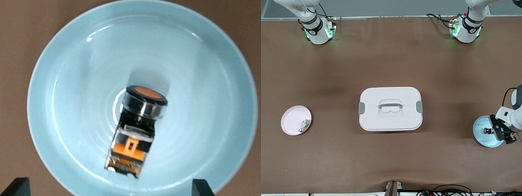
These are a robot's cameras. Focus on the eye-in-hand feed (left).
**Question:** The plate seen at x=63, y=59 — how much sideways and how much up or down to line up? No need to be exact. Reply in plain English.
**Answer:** Translate 43 millimeters to the left and 82 millimeters up.

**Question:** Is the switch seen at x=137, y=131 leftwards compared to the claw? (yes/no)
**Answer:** No

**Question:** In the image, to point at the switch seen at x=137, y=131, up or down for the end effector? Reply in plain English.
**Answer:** That's a move up.

